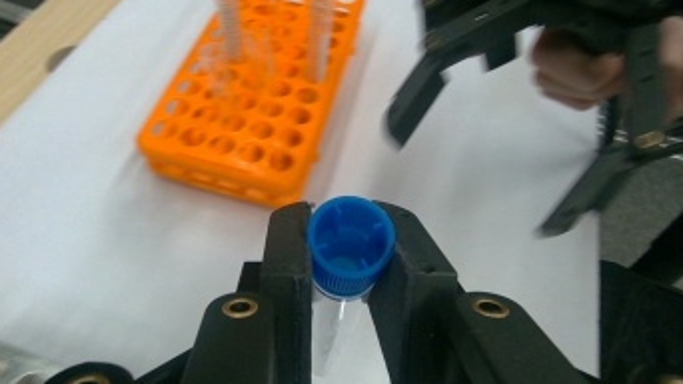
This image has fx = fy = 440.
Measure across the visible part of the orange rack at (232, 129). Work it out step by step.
Physical size: about 12.5 cm
Edge pixels: (186, 57), (329, 106)
Size in the image = sqrt((329 - 186)^2 + (106 - 57)^2) = 151 px
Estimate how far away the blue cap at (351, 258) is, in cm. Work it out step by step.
Physical size: about 2.2 cm
Edge pixels: (351, 197), (351, 297)
Size in the image = 297 - 197 = 100 px
Distance from the camera = focal length * physical size / size in the image = 440 * 2.2 / 100 = 9.7 cm
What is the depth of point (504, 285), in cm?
32.2
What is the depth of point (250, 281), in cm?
8.7
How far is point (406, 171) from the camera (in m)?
0.368
